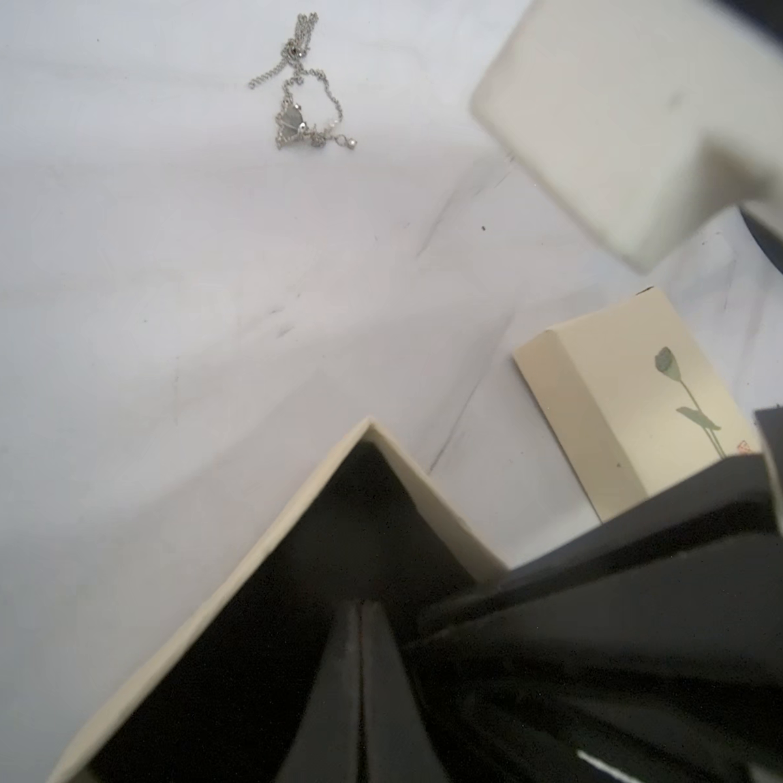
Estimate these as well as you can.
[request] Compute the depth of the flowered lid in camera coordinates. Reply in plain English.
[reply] Maybe 16.6 cm.
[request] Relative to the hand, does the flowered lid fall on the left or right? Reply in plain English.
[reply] Right.
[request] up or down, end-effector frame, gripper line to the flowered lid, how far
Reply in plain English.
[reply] Just 0.5 cm up.
